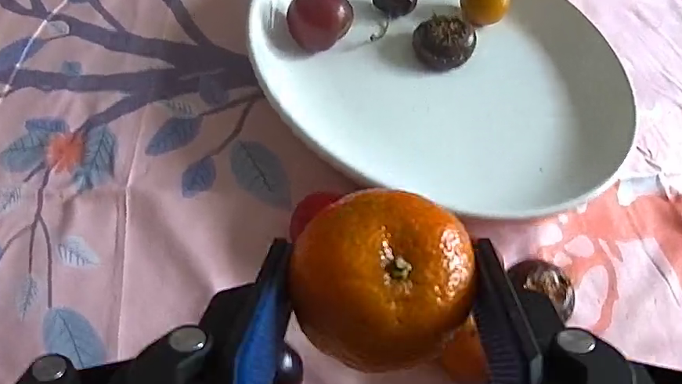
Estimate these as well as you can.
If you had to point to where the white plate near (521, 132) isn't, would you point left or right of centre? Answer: Left.
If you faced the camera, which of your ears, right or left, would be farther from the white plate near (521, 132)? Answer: Right.
